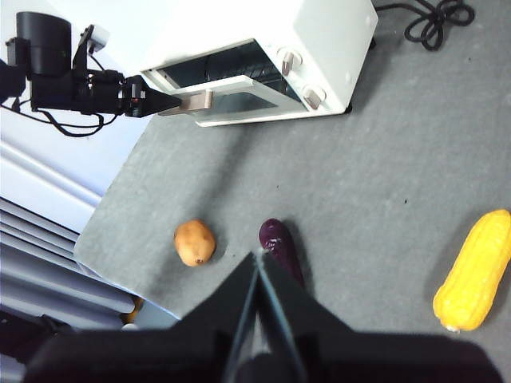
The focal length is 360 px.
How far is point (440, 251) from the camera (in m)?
0.41
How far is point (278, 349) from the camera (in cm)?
9.2
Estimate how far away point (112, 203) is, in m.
0.91
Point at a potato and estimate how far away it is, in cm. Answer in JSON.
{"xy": [194, 239], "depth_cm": 59.0}
